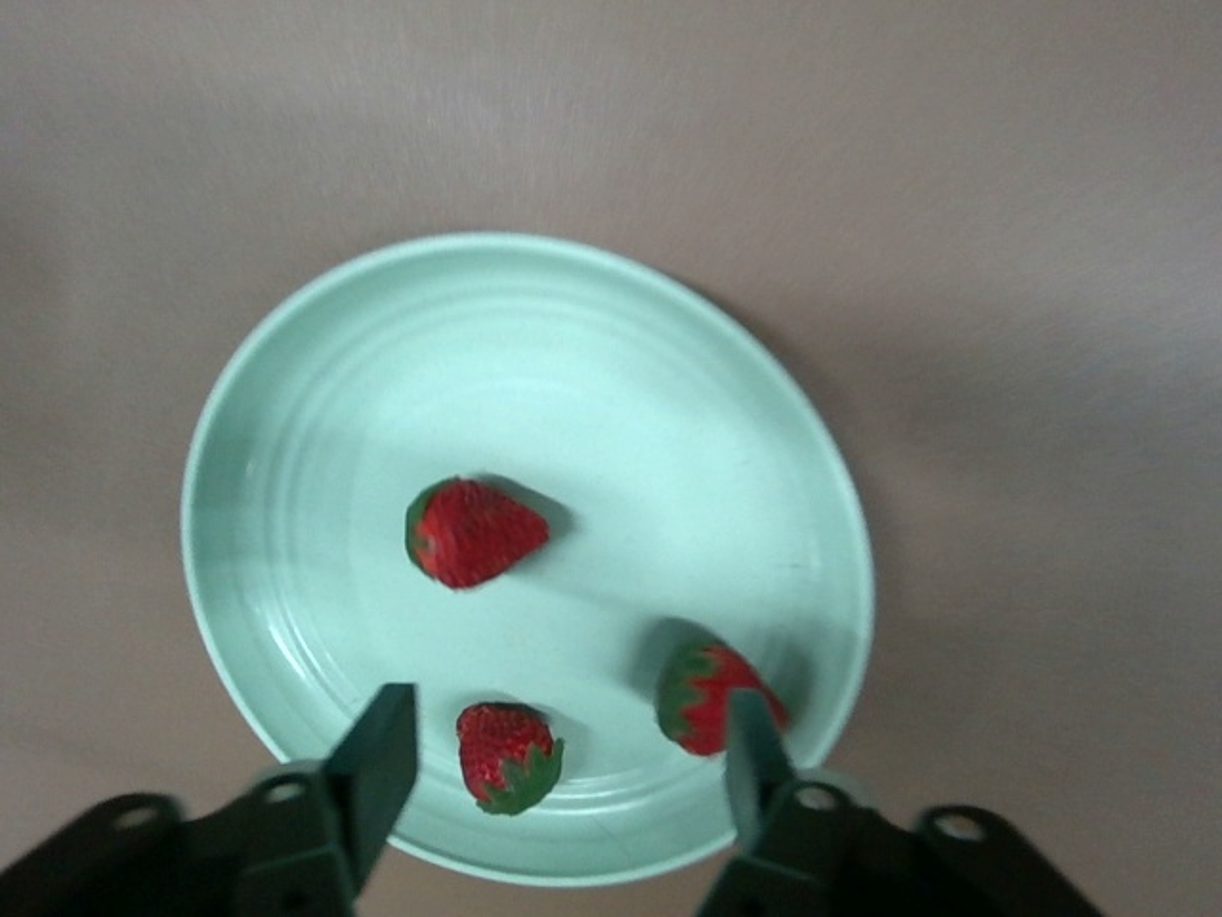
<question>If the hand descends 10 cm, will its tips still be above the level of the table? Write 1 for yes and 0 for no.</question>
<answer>0</answer>
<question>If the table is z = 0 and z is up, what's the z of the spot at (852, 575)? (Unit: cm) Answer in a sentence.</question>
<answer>Measured up from the table, the spot at (852, 575) is at 1.8 cm.</answer>
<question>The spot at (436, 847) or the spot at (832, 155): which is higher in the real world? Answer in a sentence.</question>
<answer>Of the spot at (436, 847) and the spot at (832, 155), the spot at (436, 847) is higher.</answer>
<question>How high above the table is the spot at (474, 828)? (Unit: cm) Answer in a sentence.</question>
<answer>The spot at (474, 828) is 1.6 cm above the table.</answer>
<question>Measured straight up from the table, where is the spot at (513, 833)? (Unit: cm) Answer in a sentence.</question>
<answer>Measured up from the table, the spot at (513, 833) is at 1.6 cm.</answer>
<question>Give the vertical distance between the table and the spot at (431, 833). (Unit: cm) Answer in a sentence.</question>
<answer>The spot at (431, 833) is 1.9 cm above the table.</answer>
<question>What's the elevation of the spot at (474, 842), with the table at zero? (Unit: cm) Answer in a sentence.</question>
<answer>The spot at (474, 842) is 1.8 cm above the table.</answer>
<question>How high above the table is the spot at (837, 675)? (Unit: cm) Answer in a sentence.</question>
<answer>The spot at (837, 675) is 1.8 cm above the table.</answer>
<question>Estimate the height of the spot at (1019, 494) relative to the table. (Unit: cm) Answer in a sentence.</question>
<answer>Measured up from the table, the spot at (1019, 494) is at 0.0 cm.</answer>
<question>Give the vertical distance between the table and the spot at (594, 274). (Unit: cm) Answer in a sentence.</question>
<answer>The spot at (594, 274) is 1.6 cm above the table.</answer>
